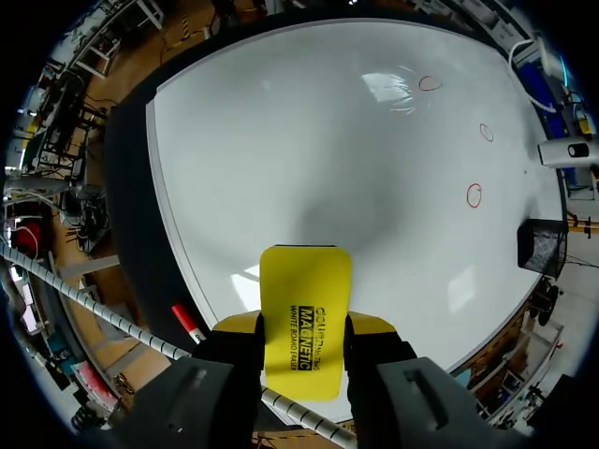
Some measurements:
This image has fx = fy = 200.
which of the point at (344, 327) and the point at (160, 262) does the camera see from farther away The point at (160, 262).
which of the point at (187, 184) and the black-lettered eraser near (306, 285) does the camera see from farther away The point at (187, 184).
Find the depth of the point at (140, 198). Around 18.7 cm.
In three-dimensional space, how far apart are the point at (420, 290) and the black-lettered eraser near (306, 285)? Around 16.2 cm.
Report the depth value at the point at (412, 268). Around 18.3 cm.
